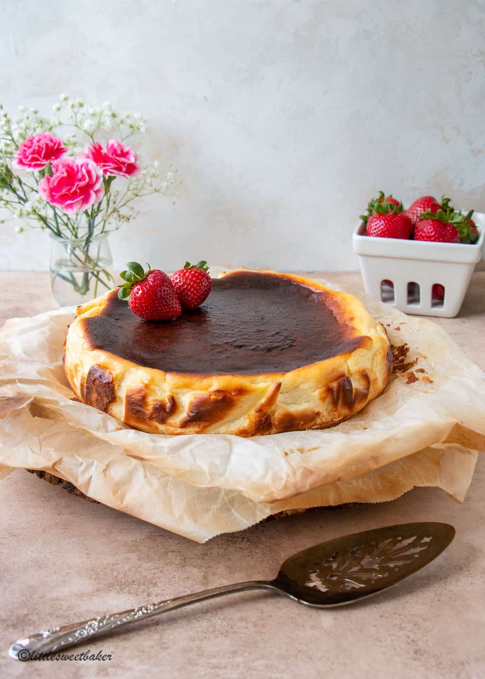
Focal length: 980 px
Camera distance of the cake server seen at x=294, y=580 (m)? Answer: 0.563 meters
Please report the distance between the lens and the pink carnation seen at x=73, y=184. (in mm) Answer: 849 millimeters
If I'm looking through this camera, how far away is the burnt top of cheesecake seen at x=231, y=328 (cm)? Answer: 72.7 centimeters
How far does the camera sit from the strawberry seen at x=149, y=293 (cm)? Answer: 70.8 centimeters
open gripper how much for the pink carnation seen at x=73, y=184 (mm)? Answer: 55 millimeters
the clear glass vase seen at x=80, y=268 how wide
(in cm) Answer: 7.0 centimeters
